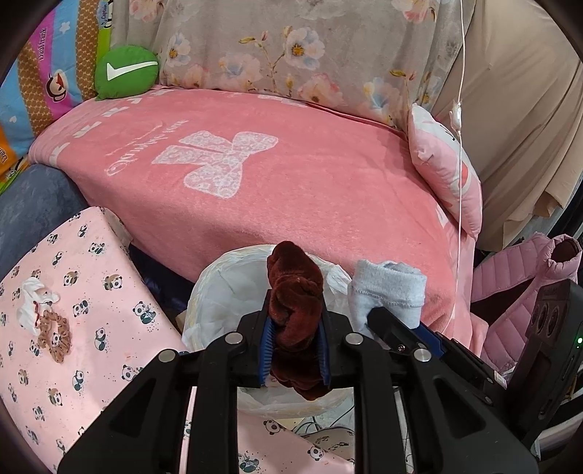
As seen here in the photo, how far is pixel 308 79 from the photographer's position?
2.272 ft

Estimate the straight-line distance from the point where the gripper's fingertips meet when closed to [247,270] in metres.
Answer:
0.229

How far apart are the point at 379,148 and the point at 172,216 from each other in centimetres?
59.5

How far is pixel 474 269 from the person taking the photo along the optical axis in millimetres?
676

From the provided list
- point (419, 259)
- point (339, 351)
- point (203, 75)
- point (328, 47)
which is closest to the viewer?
point (339, 351)

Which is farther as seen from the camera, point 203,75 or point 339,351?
point 203,75

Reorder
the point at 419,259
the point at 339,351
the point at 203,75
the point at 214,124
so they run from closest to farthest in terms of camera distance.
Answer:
the point at 339,351 → the point at 419,259 → the point at 214,124 → the point at 203,75

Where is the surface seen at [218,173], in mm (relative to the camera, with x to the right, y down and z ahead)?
(-146, -123, 389)

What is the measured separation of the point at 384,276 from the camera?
0.482 feet

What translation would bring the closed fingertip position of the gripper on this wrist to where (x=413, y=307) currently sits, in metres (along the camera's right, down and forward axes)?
(0.083, 0.013, 0.007)

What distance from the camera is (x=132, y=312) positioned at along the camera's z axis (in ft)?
0.763

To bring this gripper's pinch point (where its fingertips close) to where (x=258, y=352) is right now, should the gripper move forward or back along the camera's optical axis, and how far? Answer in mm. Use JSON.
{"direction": "back", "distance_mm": 59}

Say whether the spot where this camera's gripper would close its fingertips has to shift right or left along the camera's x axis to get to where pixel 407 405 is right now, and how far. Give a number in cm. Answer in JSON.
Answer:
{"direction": "right", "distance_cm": 3.7}

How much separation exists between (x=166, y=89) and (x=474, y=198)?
1.311m

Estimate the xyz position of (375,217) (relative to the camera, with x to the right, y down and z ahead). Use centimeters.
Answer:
(15.0, -4.0, 40.9)

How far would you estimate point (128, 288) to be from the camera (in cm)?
25.2

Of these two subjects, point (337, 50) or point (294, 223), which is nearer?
point (294, 223)

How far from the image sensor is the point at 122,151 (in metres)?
0.380

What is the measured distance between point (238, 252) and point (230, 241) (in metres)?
0.047

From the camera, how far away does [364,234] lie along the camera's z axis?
0.374 metres

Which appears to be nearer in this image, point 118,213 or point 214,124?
point 118,213

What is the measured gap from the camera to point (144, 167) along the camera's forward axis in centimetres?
35.6

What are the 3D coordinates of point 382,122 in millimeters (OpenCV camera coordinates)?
(336, -459, 752)

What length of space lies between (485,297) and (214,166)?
899mm

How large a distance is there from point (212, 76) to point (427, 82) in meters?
0.863

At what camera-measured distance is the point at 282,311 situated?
0.293 ft

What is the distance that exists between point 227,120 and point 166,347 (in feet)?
1.904
